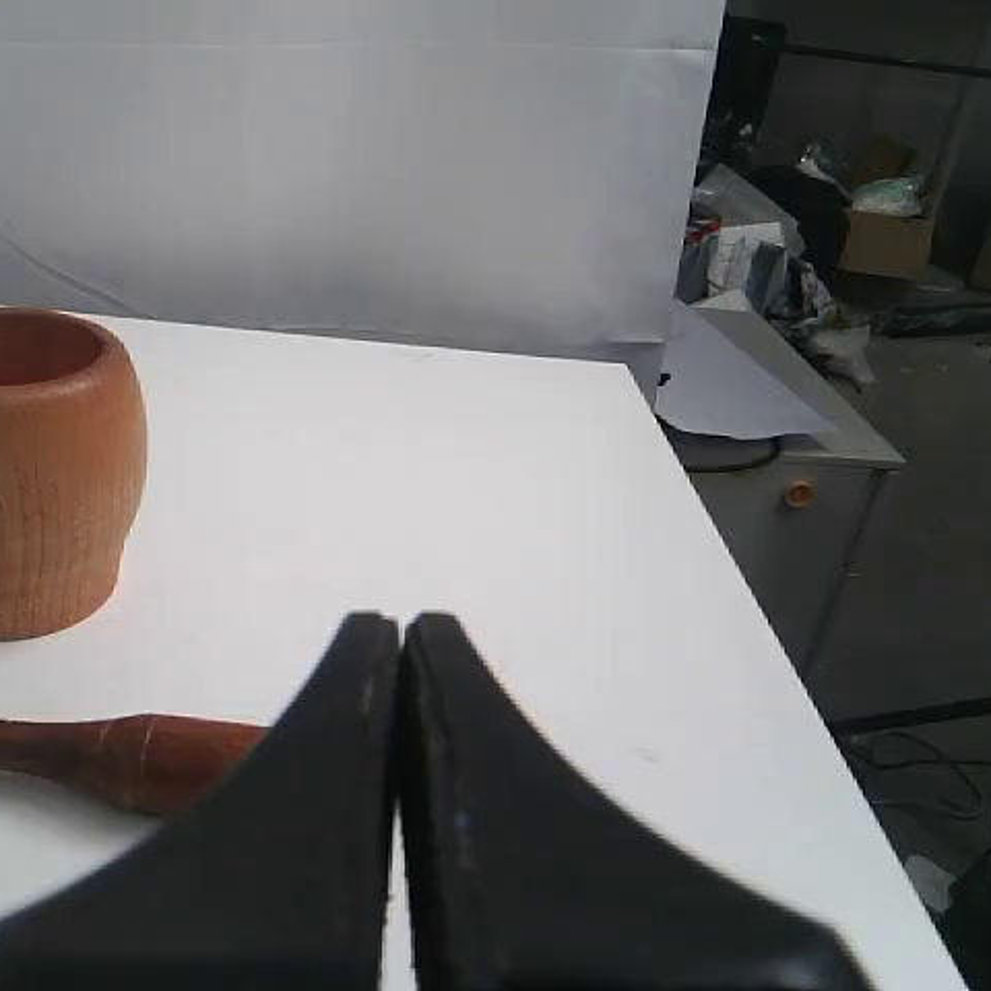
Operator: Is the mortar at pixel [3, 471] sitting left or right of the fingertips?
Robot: left
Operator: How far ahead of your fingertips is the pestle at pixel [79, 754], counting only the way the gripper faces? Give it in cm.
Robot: 17.6
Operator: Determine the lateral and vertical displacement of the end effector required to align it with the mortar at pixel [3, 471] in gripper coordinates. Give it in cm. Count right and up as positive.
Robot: [-13.5, -5.9]
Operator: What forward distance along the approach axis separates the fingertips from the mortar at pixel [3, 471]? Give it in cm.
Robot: 23.9
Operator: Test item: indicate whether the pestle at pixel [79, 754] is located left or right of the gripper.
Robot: left
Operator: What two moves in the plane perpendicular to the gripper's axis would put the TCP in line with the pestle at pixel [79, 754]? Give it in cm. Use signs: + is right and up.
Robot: [-9.9, -13.2]
